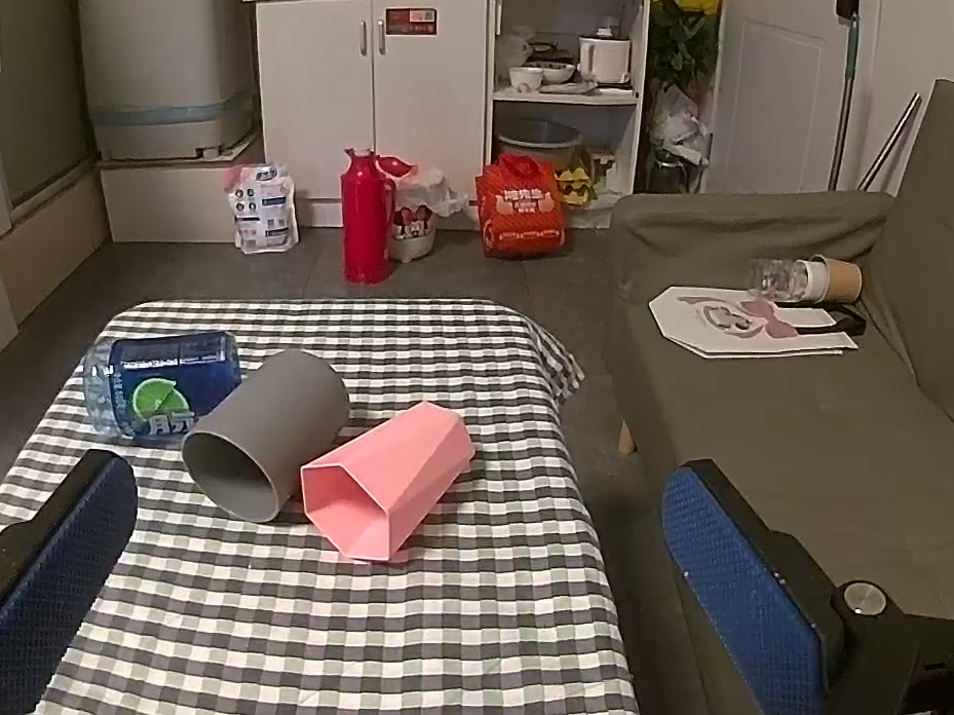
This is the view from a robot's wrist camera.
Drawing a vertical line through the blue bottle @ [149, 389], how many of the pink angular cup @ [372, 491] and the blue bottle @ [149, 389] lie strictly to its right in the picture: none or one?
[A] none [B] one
[B]

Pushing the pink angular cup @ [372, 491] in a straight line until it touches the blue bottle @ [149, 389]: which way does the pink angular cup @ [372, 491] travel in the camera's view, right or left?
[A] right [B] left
[B]

